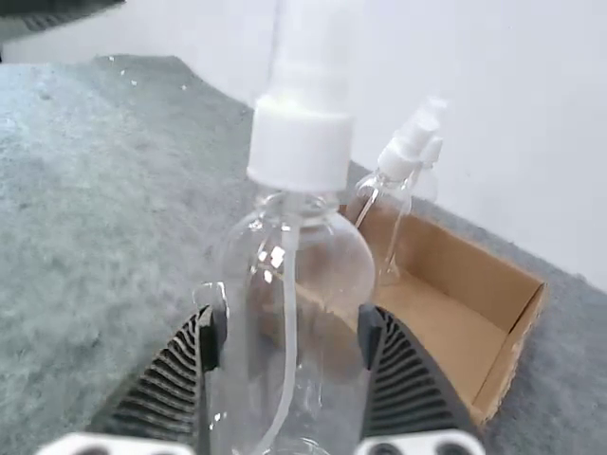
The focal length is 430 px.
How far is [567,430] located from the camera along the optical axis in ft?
0.893

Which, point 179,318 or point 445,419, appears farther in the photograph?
point 179,318

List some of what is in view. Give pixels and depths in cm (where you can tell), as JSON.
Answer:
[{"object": "cardboard box", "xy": [513, 333]}, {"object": "bottle", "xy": [290, 284], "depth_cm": 12.6}]

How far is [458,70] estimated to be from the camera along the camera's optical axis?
1.460ft

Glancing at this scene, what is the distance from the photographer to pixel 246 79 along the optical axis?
623 mm

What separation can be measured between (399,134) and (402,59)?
257mm

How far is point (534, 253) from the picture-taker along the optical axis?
0.459 meters

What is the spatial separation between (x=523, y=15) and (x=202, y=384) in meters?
0.437

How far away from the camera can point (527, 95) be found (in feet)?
1.362

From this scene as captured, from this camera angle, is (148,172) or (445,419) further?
(148,172)

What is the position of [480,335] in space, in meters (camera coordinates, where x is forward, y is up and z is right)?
(0.329, -0.082, 0.128)

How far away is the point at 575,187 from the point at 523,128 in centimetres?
7.6

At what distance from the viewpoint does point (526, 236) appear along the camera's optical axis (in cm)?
45.9

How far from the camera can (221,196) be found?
16.18 inches

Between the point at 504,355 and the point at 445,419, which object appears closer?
the point at 445,419

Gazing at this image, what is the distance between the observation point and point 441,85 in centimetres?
46.0

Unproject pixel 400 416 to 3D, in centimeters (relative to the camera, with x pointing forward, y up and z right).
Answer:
(8.4, -3.7, 1.7)

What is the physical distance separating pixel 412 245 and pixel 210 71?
18.54 inches
